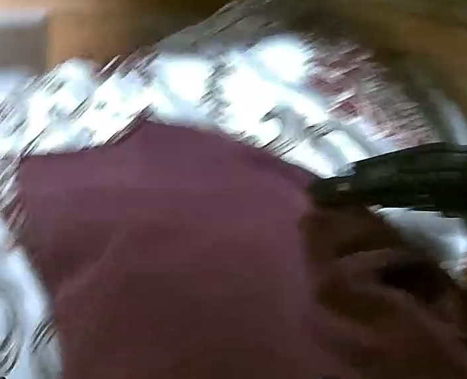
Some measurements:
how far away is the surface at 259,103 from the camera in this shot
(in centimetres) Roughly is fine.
47 cm
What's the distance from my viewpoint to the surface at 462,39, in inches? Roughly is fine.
22 in
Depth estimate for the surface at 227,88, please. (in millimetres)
488 mm
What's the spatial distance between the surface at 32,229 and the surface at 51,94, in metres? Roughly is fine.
0.23 m
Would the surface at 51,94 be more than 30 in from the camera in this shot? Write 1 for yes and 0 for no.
0
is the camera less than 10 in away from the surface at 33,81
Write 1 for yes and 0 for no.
0
